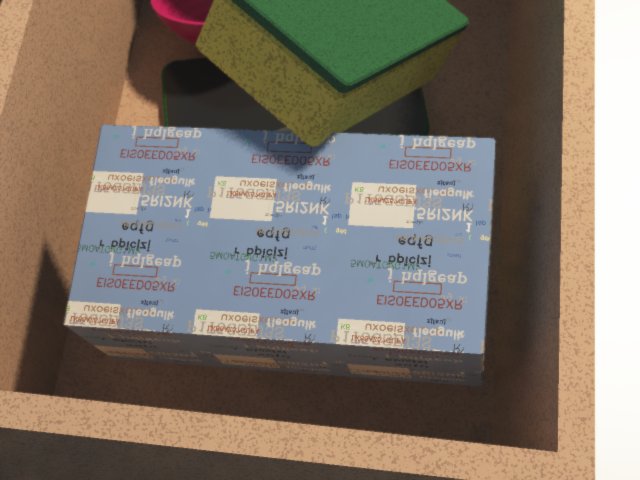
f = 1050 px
Q: From this vantage point, how far off is point (400, 121)? Give it in inches. Format: JSON
A: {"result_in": 24}
Q: Is point (332, 306) at a shallower depth than point (50, 300)? Format: JSON
A: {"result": true}
Q: Point (105, 66): how much farther than point (365, 323)? Give it in inches. Format: JSON
A: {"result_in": 7}
